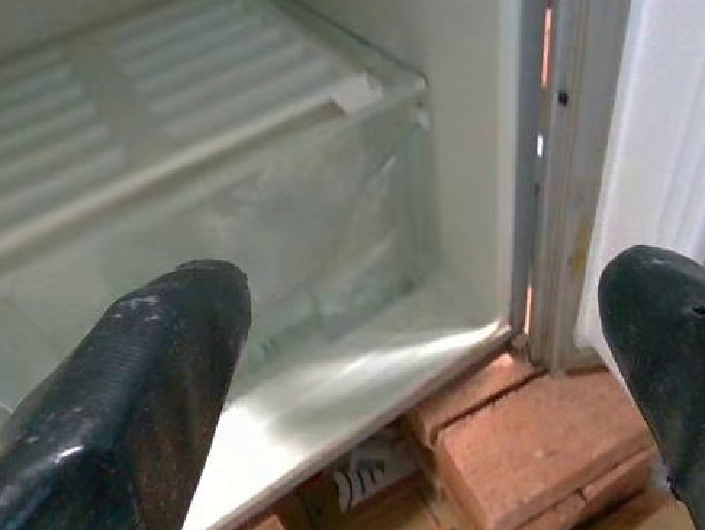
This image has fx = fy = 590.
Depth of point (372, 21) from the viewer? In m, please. 0.485 metres.
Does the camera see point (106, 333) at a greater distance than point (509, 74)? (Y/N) N.
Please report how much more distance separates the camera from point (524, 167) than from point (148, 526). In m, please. 0.364 metres.
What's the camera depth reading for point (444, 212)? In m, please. 0.556 metres.
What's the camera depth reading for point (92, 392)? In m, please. 0.063 metres.
